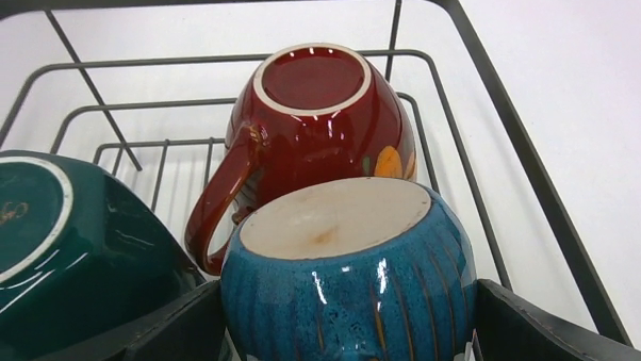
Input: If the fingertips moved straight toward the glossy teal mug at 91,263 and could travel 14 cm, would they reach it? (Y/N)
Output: Y
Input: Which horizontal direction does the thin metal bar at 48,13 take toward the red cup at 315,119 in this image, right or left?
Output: Right
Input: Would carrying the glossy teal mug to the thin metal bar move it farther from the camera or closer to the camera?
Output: Farther
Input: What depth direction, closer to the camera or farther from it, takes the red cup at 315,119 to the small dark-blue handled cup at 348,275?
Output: Closer
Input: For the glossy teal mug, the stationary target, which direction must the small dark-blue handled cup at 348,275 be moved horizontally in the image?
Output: Left
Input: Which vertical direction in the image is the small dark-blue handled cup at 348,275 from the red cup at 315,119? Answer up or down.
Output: Down
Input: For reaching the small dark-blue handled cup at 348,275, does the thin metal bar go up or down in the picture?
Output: Down
